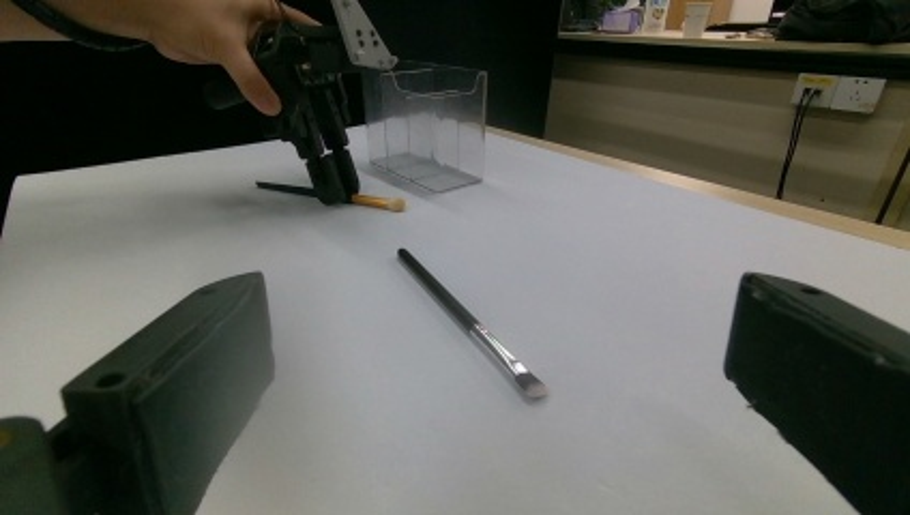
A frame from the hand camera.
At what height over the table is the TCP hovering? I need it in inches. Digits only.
3.6
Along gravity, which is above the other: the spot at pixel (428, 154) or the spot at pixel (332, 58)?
spot at pixel (332, 58)
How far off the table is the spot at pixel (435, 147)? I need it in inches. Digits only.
1.6
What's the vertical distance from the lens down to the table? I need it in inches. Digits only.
6.0
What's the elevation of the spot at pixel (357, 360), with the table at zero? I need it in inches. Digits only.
0.0
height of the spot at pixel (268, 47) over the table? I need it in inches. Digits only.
4.9
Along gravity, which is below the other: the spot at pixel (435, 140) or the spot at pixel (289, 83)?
spot at pixel (435, 140)
